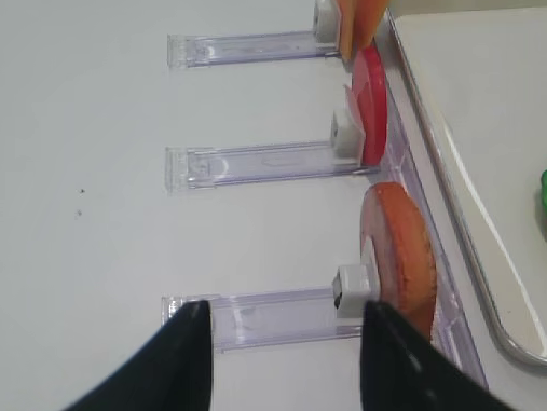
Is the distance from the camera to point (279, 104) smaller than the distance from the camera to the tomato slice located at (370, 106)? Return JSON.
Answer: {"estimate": false}
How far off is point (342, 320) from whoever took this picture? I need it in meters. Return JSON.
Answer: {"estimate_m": 0.328}
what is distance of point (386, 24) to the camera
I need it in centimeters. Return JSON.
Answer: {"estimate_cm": 48.4}
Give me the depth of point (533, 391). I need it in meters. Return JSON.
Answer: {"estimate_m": 0.305}
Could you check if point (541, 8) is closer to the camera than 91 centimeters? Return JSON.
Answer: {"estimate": true}
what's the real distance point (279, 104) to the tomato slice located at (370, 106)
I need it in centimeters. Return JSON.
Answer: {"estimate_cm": 11.3}
